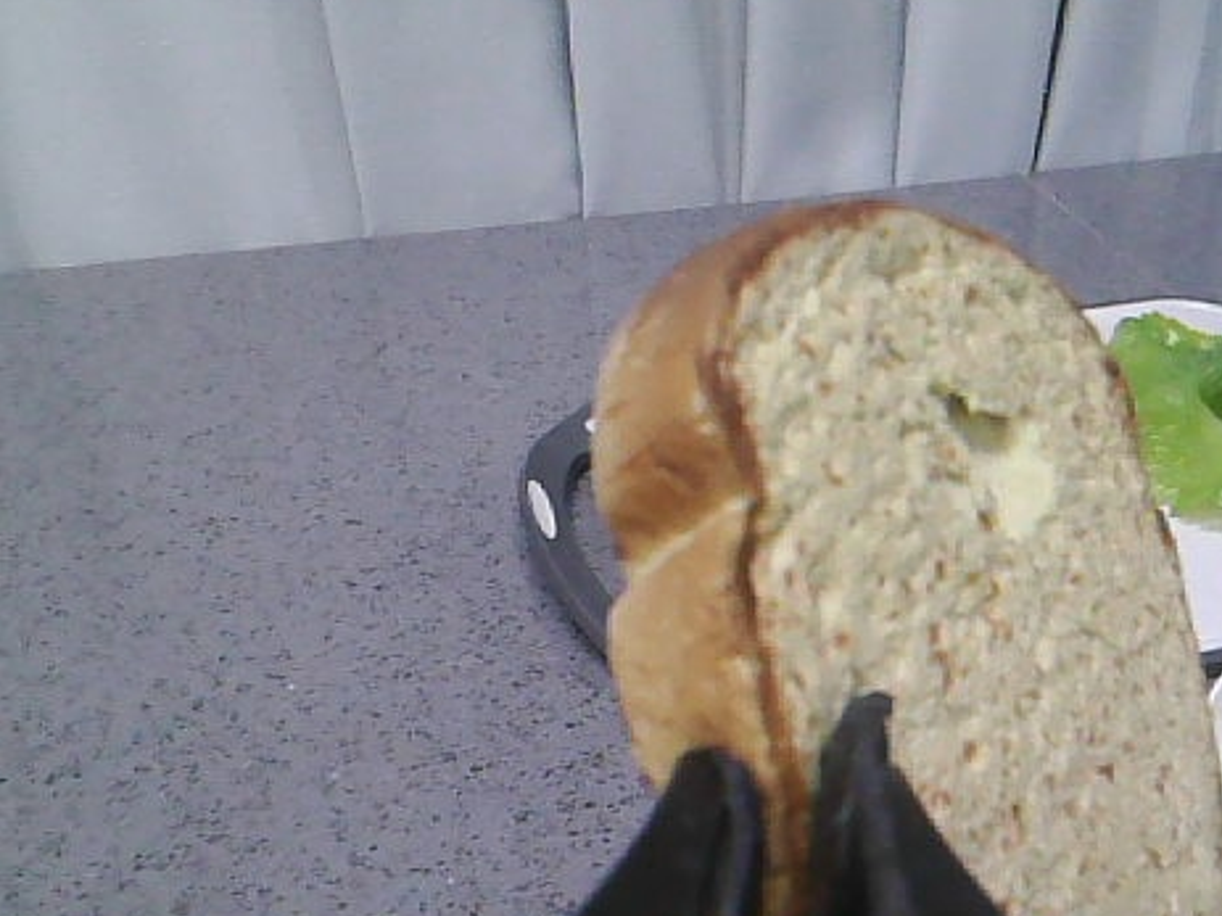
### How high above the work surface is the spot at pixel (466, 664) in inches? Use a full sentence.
Relative to the work surface, the height of the spot at pixel (466, 664) is 0.0 in.

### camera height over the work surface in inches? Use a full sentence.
The camera is 11.4 in above the work surface.

